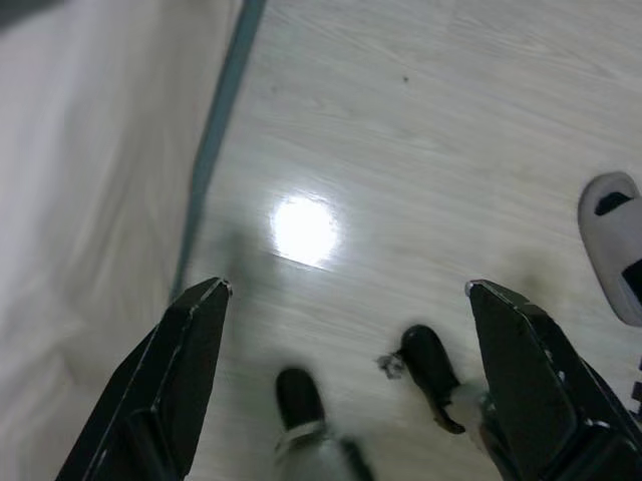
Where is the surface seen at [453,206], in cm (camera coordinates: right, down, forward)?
(21.9, -5.7, 68.5)

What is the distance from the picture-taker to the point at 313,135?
66.2 cm

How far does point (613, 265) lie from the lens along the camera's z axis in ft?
2.310

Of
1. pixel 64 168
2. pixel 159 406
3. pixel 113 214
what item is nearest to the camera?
pixel 159 406

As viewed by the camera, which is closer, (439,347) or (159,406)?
(159,406)

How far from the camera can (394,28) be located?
67.3 centimetres

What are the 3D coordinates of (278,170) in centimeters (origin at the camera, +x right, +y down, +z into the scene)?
(-7.3, -11.2, 65.7)

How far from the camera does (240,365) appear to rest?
0.651 metres

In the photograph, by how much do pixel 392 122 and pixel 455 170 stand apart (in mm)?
134

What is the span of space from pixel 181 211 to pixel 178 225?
15 millimetres

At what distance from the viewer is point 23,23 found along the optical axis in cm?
20.8

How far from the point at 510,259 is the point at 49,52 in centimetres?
67.9

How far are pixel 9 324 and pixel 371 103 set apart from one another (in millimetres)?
583

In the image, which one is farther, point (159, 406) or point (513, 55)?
point (513, 55)

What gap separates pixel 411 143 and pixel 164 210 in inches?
18.01

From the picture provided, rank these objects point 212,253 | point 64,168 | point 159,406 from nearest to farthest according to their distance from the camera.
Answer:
point 159,406, point 64,168, point 212,253

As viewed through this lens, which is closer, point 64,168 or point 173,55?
point 64,168

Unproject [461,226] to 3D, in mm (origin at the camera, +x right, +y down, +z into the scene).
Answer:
(233, -23, 686)

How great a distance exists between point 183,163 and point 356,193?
36.1 centimetres

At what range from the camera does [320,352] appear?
66.4 centimetres

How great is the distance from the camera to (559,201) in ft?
2.297

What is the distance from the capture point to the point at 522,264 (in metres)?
0.694

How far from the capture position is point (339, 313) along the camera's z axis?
66.7 cm
